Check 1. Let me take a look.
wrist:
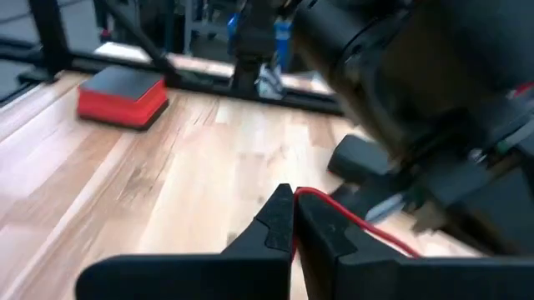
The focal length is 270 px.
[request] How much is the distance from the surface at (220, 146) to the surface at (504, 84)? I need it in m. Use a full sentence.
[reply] The distance from the surface at (220, 146) to the surface at (504, 84) is 0.323 metres.
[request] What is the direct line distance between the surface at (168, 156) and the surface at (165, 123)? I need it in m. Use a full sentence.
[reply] The distance of the surface at (168, 156) from the surface at (165, 123) is about 0.071 metres.
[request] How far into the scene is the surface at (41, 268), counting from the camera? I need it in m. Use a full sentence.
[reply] Along the camera's viewing axis, the surface at (41, 268) is 0.223 metres out.
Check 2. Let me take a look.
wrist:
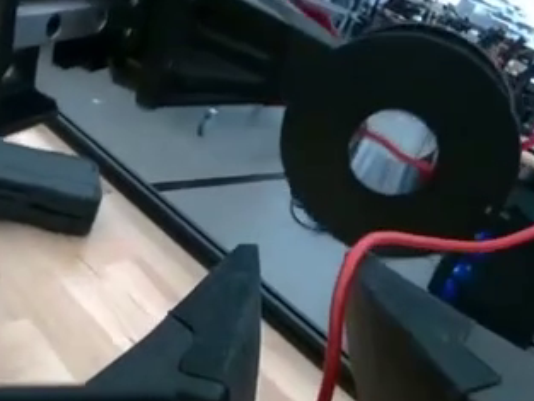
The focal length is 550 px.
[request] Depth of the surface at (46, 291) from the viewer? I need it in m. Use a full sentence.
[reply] Looking through the camera, the surface at (46, 291) is about 0.410 metres away.
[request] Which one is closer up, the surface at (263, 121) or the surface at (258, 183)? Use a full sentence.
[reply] Measured from the camera, the closer of the surface at (263, 121) and the surface at (258, 183) is the surface at (258, 183).
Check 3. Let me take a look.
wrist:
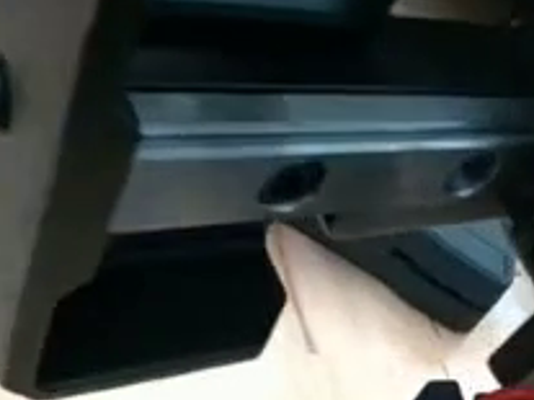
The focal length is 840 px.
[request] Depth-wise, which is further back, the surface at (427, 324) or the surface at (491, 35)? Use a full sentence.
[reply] Between the surface at (427, 324) and the surface at (491, 35), the more distant from the lens is the surface at (427, 324).
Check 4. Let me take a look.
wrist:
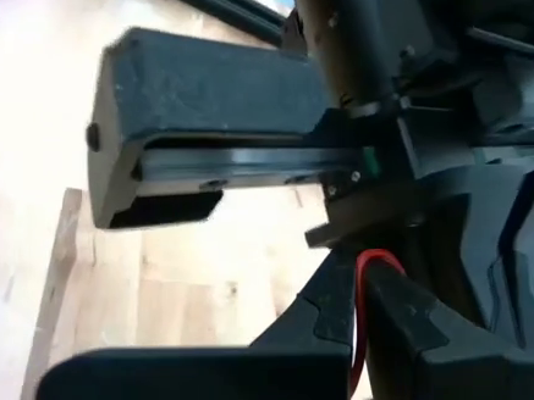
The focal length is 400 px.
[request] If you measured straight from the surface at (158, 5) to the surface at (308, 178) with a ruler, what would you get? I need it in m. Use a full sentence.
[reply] The Euclidean distance from the surface at (158, 5) to the surface at (308, 178) measures 0.438 metres.
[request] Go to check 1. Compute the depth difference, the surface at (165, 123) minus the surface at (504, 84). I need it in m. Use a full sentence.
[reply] With the surface at (504, 84) set to zero depth, the surface at (165, 123) sits at 0.302 metres.
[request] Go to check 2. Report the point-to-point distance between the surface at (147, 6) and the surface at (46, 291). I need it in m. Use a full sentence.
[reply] The actual distance between the surface at (147, 6) and the surface at (46, 291) is close to 0.301 metres.
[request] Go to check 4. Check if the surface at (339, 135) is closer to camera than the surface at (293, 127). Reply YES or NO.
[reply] NO
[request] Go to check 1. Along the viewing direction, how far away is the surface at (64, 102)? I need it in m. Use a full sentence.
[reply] The camera sees the surface at (64, 102) at a depth of 0.382 metres.
